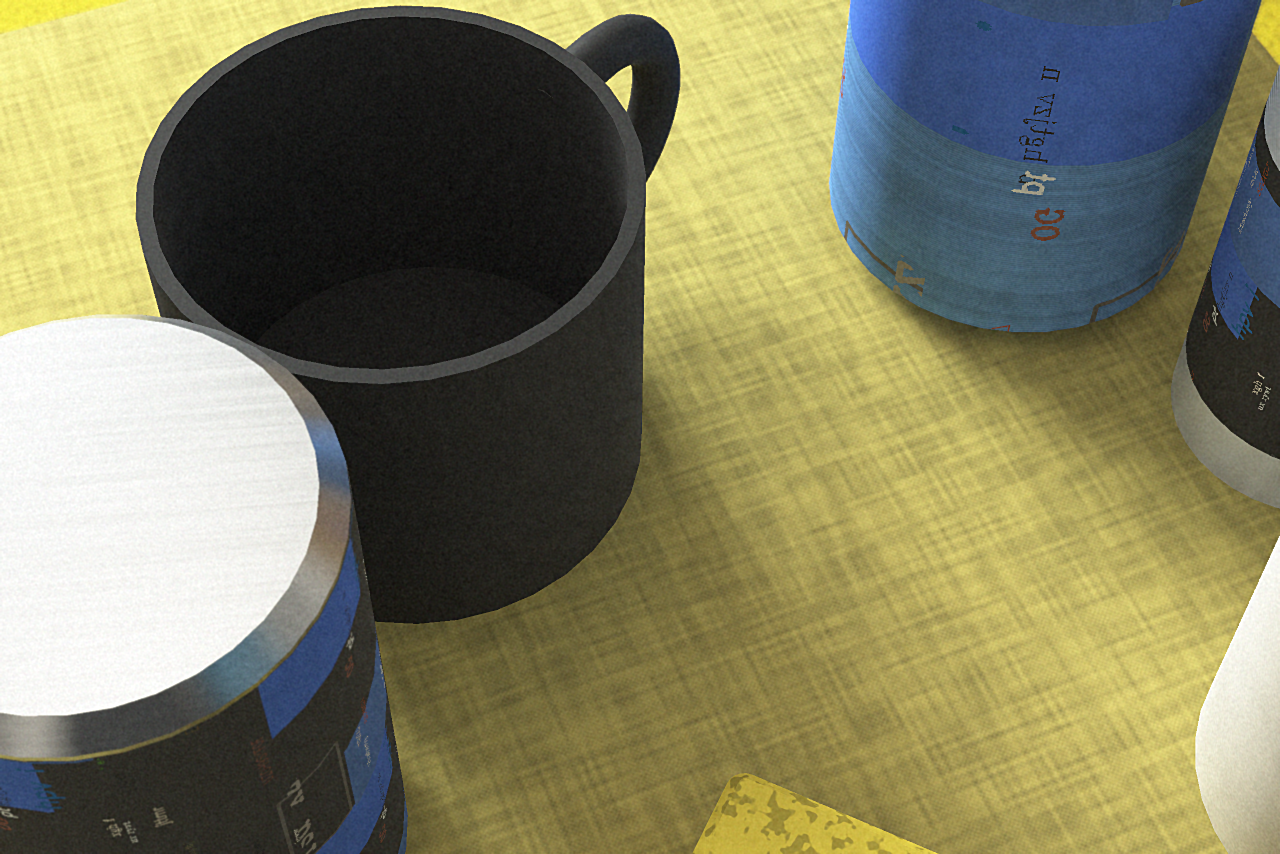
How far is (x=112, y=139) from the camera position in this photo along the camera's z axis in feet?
1.598

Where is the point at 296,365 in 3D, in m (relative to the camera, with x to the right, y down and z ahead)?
(-0.057, -0.010, 0.353)

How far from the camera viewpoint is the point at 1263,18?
5.847 feet

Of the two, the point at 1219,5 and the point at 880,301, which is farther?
the point at 880,301

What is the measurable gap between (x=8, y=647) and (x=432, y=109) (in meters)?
0.171

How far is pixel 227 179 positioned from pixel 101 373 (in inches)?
4.25

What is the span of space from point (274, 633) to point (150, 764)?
2.4 cm

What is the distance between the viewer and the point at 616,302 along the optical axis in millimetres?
372

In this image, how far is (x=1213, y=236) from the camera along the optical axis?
0.473 m

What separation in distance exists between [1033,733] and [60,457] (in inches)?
7.53

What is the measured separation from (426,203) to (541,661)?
0.331 feet

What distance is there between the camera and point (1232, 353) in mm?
411

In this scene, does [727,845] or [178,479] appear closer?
[178,479]

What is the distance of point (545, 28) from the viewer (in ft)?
1.672

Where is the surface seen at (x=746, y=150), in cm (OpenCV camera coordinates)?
(2.4, -6.3, 48.7)

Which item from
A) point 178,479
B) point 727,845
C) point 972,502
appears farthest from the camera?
point 972,502

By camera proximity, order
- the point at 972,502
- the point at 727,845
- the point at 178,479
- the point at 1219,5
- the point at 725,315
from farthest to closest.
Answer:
the point at 725,315 > the point at 972,502 > the point at 1219,5 > the point at 727,845 > the point at 178,479

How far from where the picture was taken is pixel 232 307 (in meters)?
0.432

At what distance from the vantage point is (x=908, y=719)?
1.318 feet

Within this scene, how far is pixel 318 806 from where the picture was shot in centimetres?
32.2

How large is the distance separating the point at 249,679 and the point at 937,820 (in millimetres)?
154

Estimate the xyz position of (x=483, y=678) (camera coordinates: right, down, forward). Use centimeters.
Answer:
(-3.0, 4.8, 40.6)

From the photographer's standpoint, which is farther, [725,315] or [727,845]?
[725,315]
